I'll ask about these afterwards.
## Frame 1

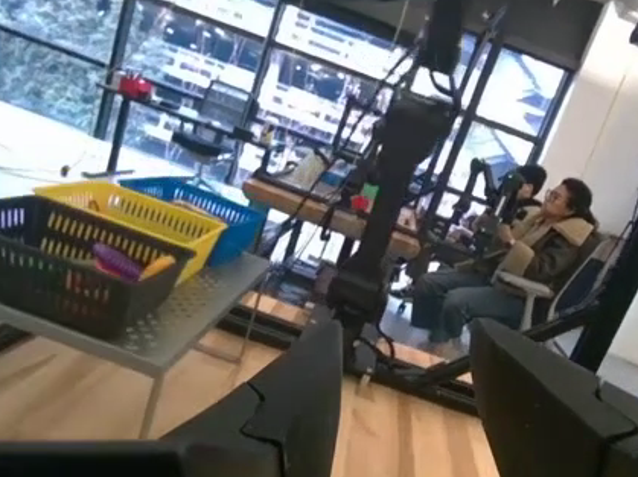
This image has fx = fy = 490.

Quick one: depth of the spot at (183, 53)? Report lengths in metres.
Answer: 4.34
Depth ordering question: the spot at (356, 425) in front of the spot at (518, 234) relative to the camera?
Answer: yes
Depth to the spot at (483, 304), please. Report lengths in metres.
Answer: 2.42
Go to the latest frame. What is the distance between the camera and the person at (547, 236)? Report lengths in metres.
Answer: 2.40
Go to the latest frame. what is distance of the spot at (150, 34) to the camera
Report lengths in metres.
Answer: 4.34
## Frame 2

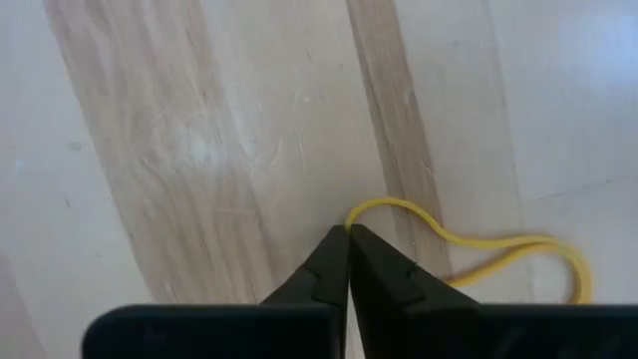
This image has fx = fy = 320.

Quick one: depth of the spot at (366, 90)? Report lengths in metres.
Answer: 0.10
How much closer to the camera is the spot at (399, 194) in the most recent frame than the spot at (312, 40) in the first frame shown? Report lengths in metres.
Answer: 4.10
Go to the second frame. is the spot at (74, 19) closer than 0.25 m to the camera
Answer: yes
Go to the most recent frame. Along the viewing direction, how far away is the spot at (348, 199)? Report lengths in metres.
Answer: 0.11
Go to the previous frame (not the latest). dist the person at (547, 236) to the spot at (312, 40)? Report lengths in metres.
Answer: 2.73
